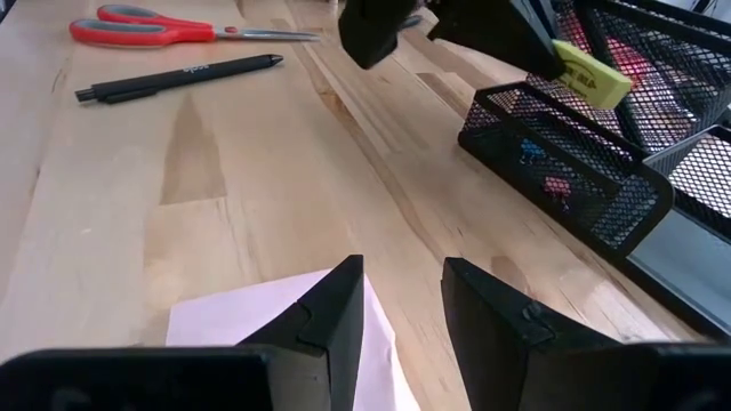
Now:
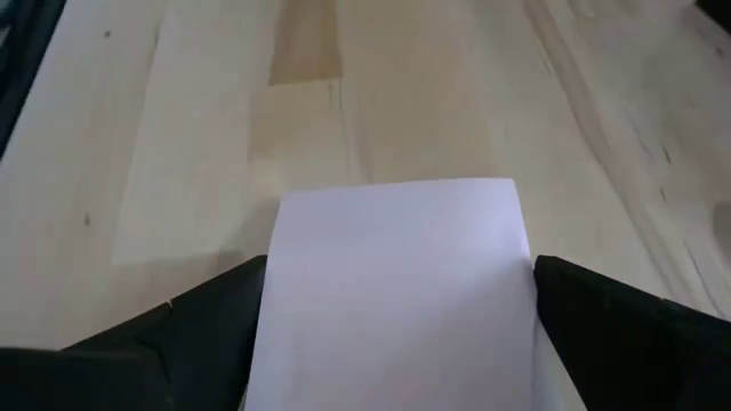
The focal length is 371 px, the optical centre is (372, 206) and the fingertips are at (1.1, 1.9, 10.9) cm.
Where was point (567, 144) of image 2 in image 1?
[399, 229]
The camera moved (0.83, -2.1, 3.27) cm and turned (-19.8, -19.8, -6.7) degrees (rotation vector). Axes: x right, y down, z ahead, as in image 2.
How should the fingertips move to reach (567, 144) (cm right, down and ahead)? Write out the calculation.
Same point in image 1: (399, 229)
Lens distortion: small
Corrected for the turn = (399, 229) rotated by (19.8, 19.8, 6.7) degrees = (547, 105)
Shift in y = 105 − 144 = -39 px
Pixels from centre = 105 − 206 = -101 px
Depth = (focal length × move down − pixels from centre × move ahead) ÷ shift = (371 × (-2.1) − (-101) × 3.27) ÷ (-39) = (-779.1 − (-330.27)) ÷ (-39) = -448.83 ÷ (-39) = 11.5 cm
Right of the camera = (x − centre x) × depth ÷ focal length = (567 − 372) × 11.5 ÷ 371 = 6.0 cm
Down from the camera = (y − centre y) × depth ÷ focal length = (144 − 206) × 11.5 ÷ 371 = -1.9 cm
Offset = (right, down, depth) − fingertips = (6.0, -1.9, 11.5) − (1.1, 1.9, 10.9) = (4.9, -3.8, 0.6) cm
If I closed now, would that point be between the fingertips? no
